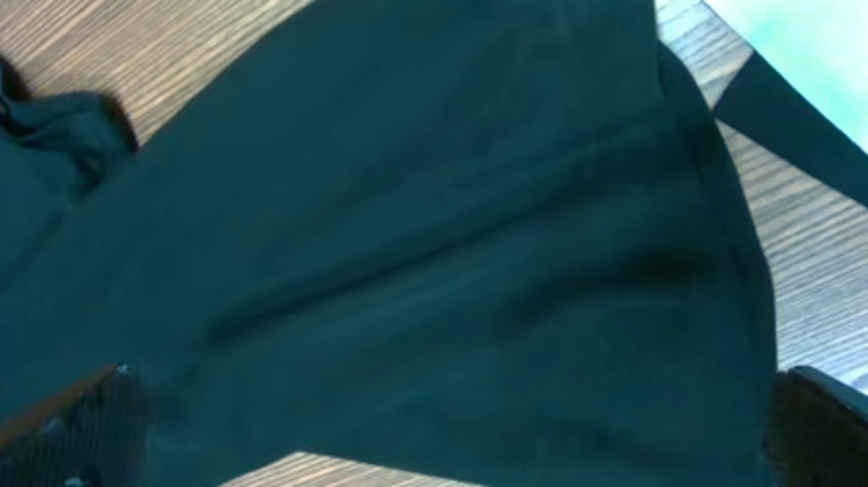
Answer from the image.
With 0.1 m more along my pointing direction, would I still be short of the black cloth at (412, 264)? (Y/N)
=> Y
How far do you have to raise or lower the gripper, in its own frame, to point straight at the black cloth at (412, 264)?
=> 0.135 m down
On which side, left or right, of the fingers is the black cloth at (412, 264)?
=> Left
